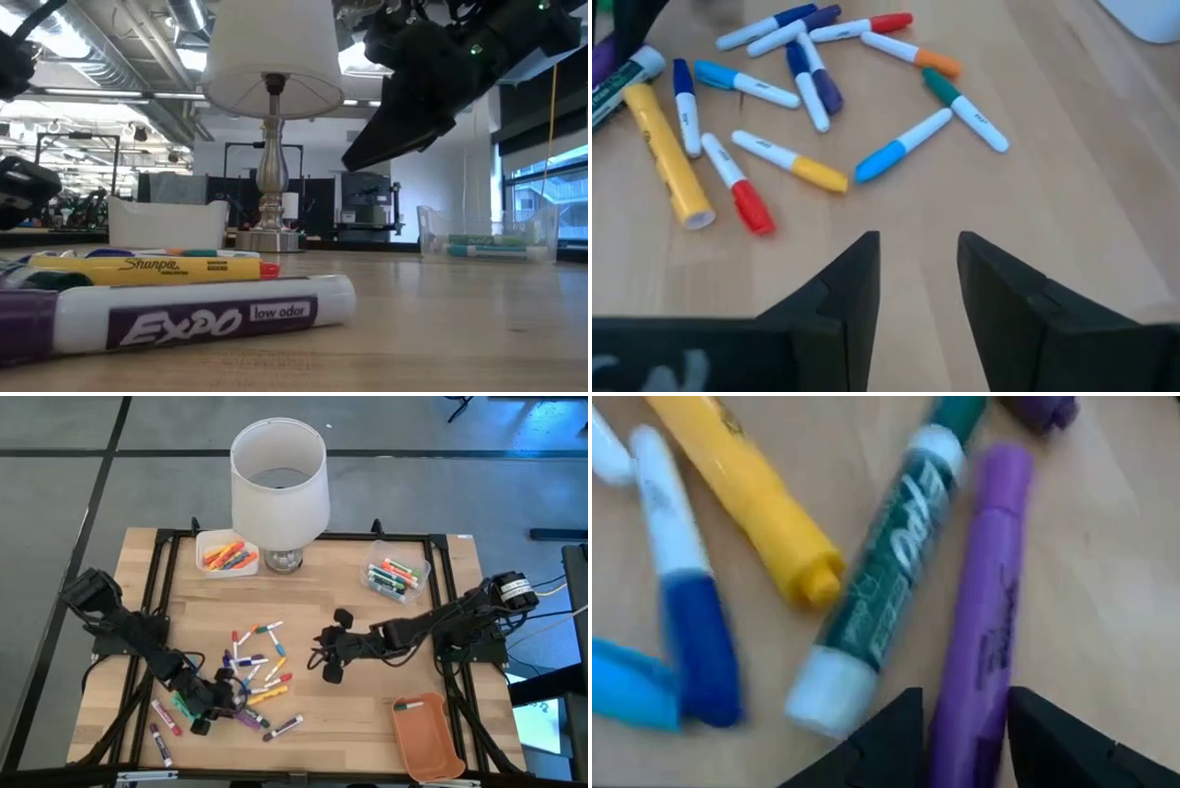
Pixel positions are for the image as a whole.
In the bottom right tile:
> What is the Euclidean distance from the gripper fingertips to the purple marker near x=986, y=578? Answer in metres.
around 0.034 m
